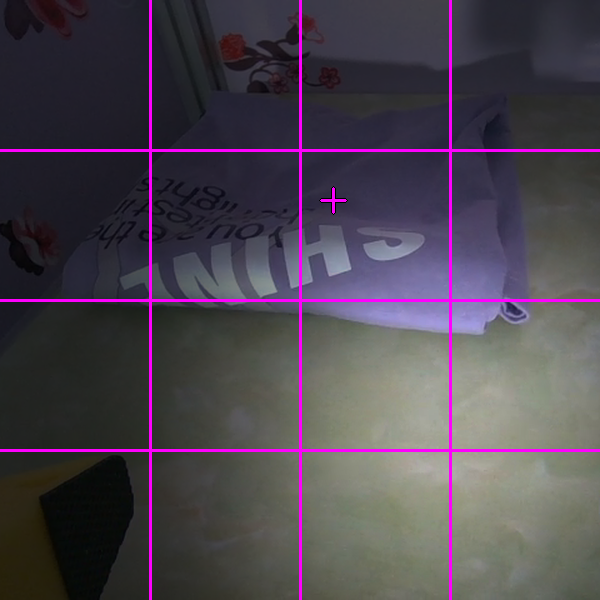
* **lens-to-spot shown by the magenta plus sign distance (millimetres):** 268
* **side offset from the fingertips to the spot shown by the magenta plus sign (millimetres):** left by 18
